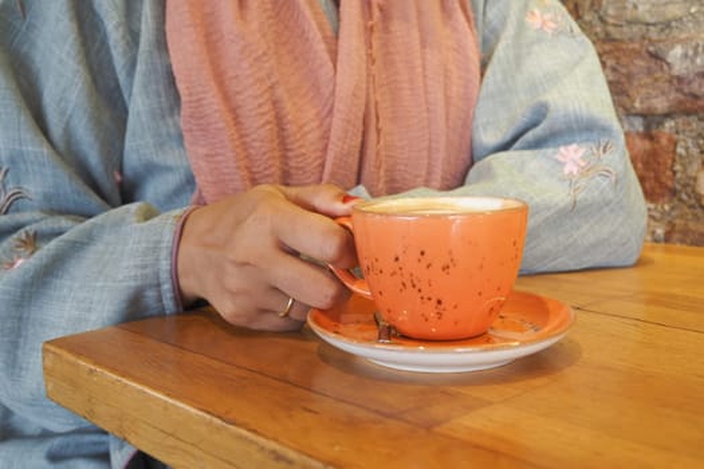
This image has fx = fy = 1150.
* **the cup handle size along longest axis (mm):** 48
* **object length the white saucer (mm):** 143
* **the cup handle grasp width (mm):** 20
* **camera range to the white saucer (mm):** 618
